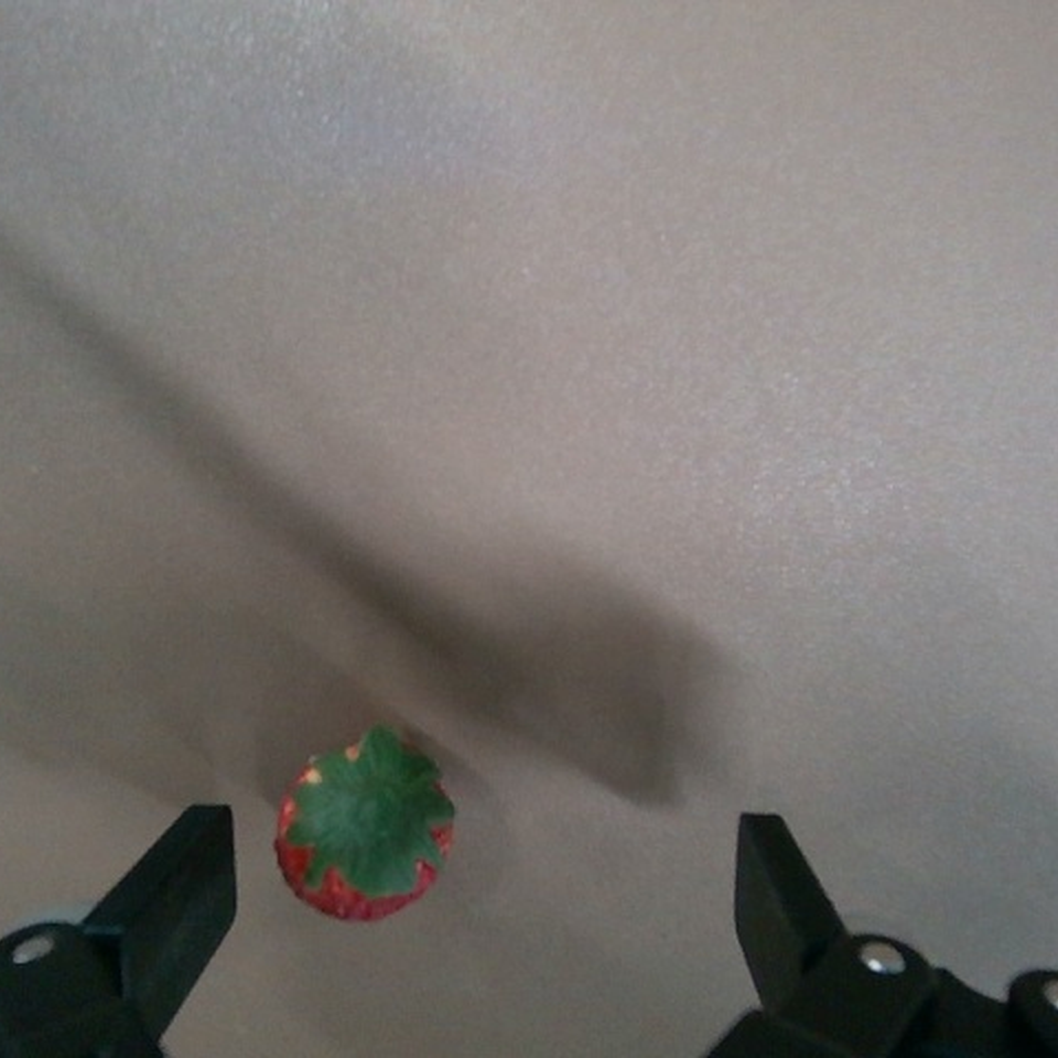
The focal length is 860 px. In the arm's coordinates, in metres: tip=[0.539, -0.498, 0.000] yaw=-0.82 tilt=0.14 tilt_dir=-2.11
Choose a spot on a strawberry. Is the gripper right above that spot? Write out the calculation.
Strawberry: pixel (364, 814)
Where the gripper would land: (487, 849)
Gap right in the picture ≈ -0.020 m
Gap up in the picture ≈ 0.018 m
Picture right, in the arm's axes = (cos(yaw), sin(yaw)) = (cos(-0.82), sin(-0.82)) = (0.682, -0.731)
Picture up, in the arm's axes = (-sin(yaw), cos(yaw)) = (0.731, 0.682)
Move = gap right × picture right + gap up × picture up = -0.020 × (0.682, -0.731) + 0.018 × (0.731, 0.682) = (0.000, 0.027) m
Target = tip + move = (0.539, -0.498) + (0.000, 0.027) = (0.539, -0.471) m
Length of the move = √(0.000² + 0.027²) = 0.027 m
Lined up (within 0.02 m)? 0.027 ≥ 0.02, so no
